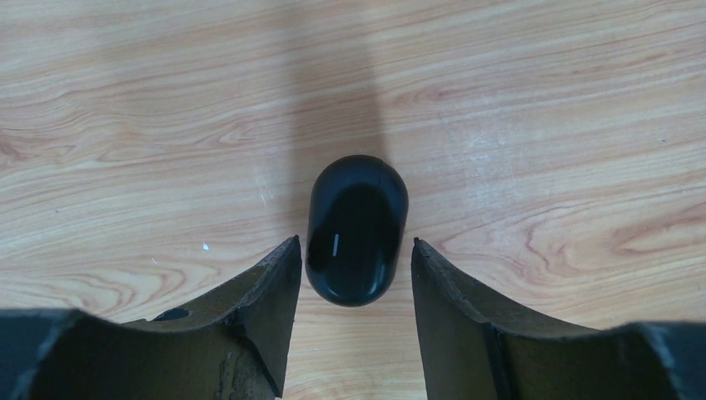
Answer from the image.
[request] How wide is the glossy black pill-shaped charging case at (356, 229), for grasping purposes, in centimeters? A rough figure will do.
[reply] Just about 4 cm.
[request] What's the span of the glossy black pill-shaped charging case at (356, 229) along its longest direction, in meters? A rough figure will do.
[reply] 0.06 m.
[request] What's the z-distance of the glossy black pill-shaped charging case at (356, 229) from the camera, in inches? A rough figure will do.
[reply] Roughly 5 in from the viewpoint.
